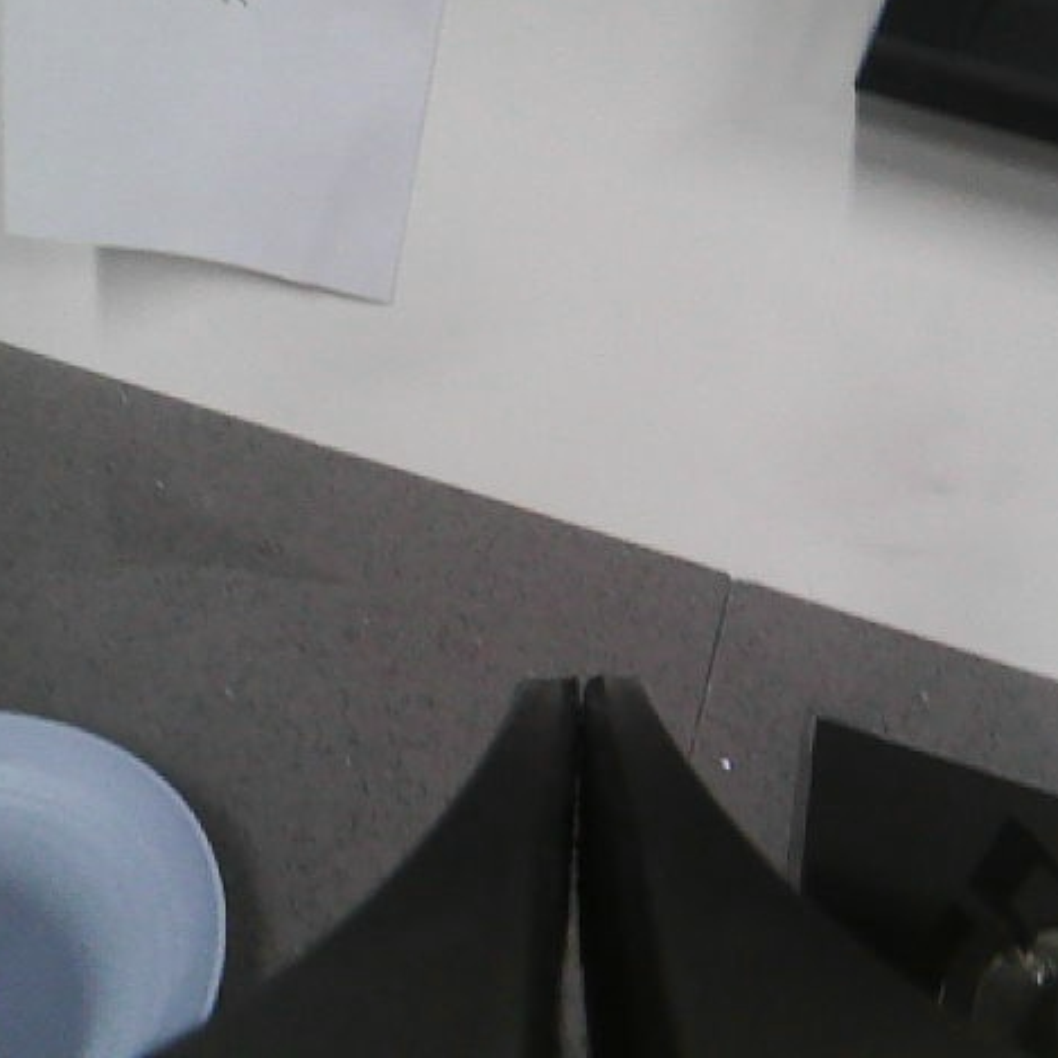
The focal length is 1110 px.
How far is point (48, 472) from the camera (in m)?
0.63
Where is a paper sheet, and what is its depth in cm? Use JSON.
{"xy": [228, 120], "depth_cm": 59.6}
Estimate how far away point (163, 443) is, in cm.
67.8
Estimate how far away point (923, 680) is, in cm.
64.6
